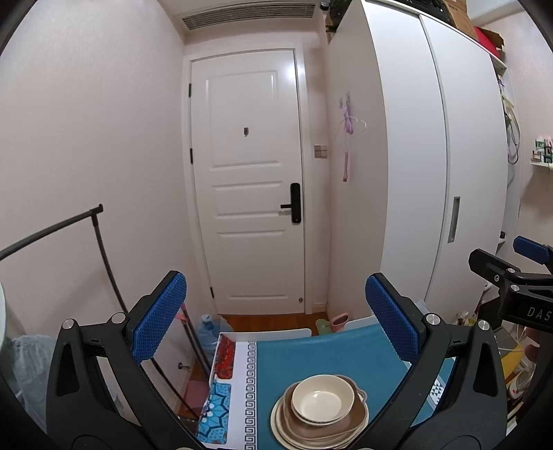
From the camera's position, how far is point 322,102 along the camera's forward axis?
1.197 m

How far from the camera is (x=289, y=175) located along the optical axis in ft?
4.304

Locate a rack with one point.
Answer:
(100,242)

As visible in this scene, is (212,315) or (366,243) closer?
(366,243)

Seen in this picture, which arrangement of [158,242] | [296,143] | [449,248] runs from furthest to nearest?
[296,143] > [158,242] > [449,248]

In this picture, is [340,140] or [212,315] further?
[212,315]

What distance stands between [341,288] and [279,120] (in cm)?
109.4

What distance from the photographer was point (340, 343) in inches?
22.04

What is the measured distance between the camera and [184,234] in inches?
50.85

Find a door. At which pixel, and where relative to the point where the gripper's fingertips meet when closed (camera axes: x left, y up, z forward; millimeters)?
[249, 180], offset (169, 273, 1187)

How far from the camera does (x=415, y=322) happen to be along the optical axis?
0.206 ft

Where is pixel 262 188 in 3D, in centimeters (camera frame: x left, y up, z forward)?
(8.6, 18.8, 133.0)

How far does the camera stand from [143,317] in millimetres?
68

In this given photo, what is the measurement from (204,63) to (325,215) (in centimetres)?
135.7

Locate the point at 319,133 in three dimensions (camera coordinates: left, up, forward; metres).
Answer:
(-0.278, 0.539, 1.245)

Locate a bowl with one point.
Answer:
(319, 401)

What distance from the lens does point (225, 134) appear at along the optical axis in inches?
48.98

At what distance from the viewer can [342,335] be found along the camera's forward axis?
593 millimetres

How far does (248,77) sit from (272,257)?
123.8 cm

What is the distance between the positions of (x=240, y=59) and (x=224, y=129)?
531 mm
